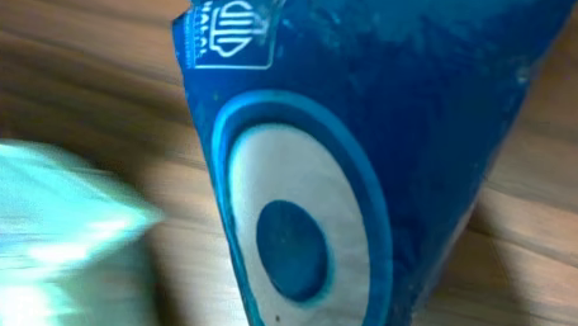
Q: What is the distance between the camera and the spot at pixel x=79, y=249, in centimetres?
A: About 11.3 cm.
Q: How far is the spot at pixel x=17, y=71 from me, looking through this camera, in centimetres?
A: Estimated at 14.5 cm.
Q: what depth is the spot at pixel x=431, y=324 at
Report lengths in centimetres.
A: 12.9 cm, roughly.
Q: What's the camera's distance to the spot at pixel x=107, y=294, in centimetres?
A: I'd say 14.1 cm.
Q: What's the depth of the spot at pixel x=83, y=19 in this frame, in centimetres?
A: Around 13.0 cm.
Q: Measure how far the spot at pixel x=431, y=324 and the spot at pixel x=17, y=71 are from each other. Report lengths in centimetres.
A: Best guess: 16.1 cm.
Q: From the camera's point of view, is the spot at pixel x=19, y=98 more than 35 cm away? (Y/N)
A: N.
